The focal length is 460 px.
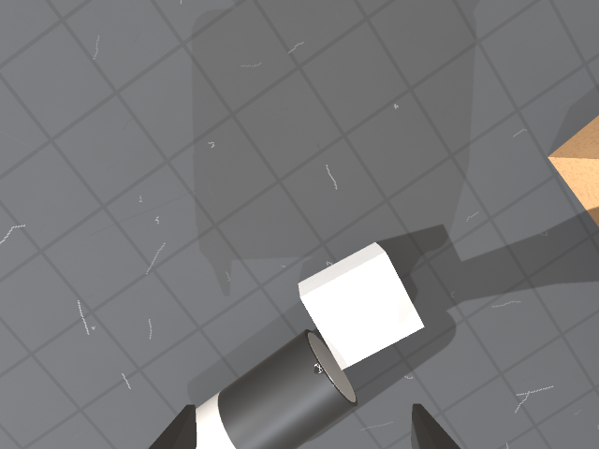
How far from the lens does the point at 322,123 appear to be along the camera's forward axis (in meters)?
0.171

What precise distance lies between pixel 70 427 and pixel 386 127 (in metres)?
0.175

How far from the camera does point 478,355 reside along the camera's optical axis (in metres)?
0.191

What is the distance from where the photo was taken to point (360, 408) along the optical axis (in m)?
0.192

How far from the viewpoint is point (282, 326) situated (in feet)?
0.604

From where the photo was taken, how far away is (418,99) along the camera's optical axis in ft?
0.563

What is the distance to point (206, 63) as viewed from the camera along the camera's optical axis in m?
0.166

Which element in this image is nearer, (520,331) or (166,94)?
(166,94)

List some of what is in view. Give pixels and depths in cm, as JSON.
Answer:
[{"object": "battery", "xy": [278, 400], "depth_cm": 15.6}, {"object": "block", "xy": [359, 305], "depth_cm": 16.6}]

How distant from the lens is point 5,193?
170mm

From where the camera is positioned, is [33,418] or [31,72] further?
[33,418]

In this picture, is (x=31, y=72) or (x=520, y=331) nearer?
(x=31, y=72)

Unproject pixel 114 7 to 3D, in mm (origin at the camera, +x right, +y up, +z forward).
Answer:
(-65, 76, 161)

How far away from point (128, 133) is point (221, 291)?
0.069 metres

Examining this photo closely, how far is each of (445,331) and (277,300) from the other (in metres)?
0.070

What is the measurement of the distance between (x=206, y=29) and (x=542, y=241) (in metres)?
0.153

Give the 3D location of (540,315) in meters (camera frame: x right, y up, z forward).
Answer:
(0.100, -0.038, 0.189)

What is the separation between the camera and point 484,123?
17.4cm
